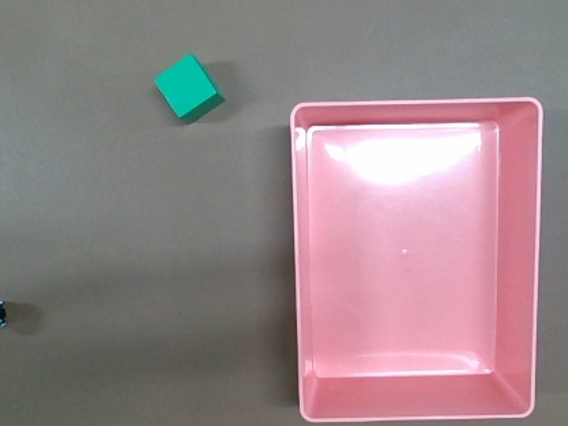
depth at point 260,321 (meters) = 0.633
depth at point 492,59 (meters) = 0.591
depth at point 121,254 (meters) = 0.644
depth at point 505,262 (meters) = 0.579
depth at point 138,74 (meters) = 0.629
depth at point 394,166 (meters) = 0.605
